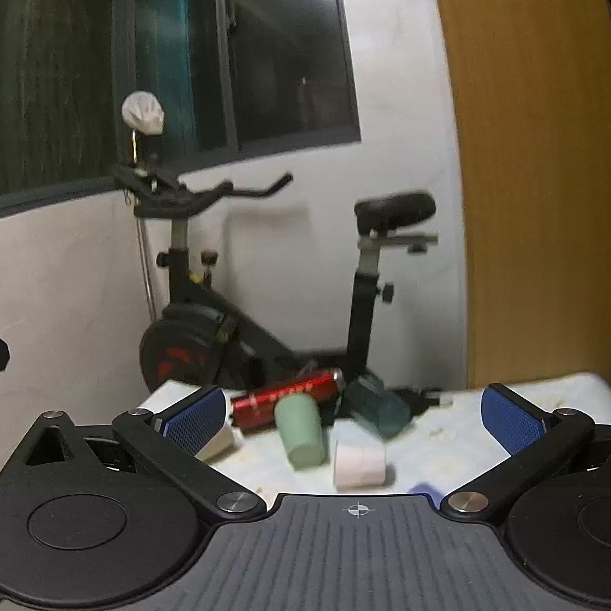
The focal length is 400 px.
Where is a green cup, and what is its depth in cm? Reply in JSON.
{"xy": [297, 413], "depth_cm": 53.4}
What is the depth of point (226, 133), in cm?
128.5
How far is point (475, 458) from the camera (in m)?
0.469
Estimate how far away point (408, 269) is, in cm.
119.9
